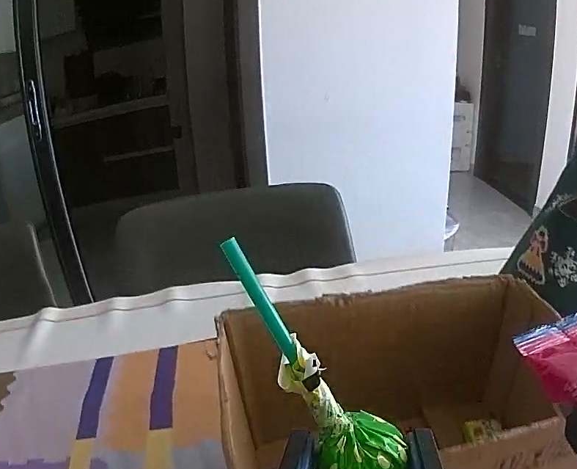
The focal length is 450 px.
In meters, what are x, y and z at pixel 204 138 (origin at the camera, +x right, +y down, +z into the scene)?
(-0.305, -0.349, 1.581)

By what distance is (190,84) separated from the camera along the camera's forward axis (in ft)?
4.945

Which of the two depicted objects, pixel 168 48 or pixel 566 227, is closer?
pixel 566 227

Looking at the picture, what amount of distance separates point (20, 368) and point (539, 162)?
2.928m

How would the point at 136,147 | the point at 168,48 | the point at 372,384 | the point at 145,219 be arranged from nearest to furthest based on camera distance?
the point at 372,384, the point at 145,219, the point at 168,48, the point at 136,147

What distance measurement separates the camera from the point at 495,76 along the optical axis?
3.250 metres

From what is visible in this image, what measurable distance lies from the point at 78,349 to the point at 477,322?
0.497 m

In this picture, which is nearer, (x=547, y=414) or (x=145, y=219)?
(x=547, y=414)

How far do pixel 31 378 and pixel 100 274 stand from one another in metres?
2.005

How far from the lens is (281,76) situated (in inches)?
50.88

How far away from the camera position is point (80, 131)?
312.1cm

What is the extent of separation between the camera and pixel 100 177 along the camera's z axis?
3253 millimetres

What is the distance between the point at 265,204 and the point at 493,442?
0.558 m

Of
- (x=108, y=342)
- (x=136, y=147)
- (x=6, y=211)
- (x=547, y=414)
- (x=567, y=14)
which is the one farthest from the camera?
(x=136, y=147)

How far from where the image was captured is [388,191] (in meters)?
1.478

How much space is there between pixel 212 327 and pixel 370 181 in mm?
1003

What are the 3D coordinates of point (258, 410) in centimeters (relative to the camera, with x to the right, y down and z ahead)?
(-2.8, 14.3, 35.2)

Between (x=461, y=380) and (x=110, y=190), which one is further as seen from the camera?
(x=110, y=190)

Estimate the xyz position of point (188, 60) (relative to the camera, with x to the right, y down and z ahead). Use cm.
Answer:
(-35.7, -61.2, 146.9)

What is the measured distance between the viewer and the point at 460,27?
11.232ft

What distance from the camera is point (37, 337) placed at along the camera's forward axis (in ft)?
1.936

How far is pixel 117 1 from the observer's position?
2.959 metres

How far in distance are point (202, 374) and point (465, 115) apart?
3.460 meters
